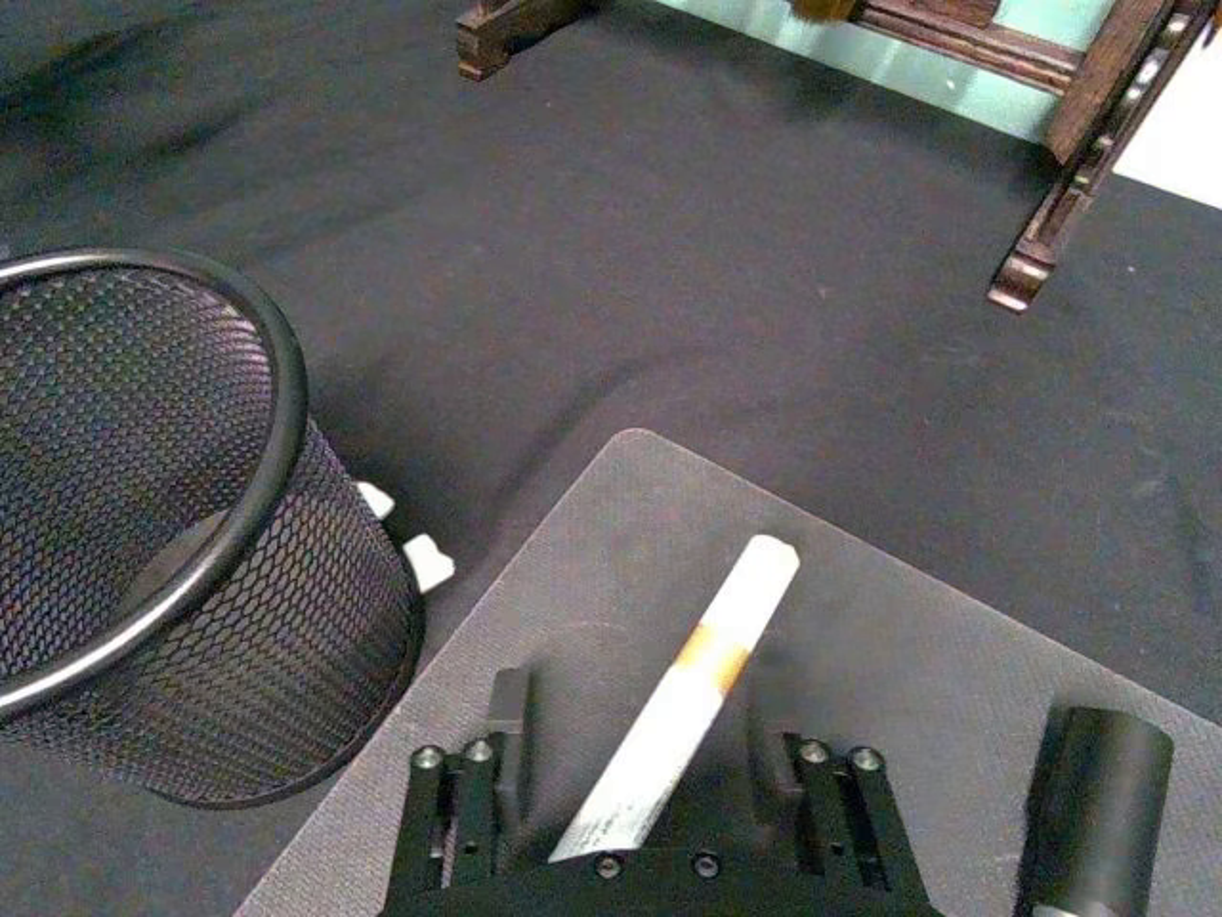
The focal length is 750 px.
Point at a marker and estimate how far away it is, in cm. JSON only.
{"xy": [692, 679], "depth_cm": 17.4}
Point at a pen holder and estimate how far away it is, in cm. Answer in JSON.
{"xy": [153, 535], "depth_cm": 19.4}
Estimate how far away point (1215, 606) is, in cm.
19.8
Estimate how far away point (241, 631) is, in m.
0.12
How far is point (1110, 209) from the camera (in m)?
0.29
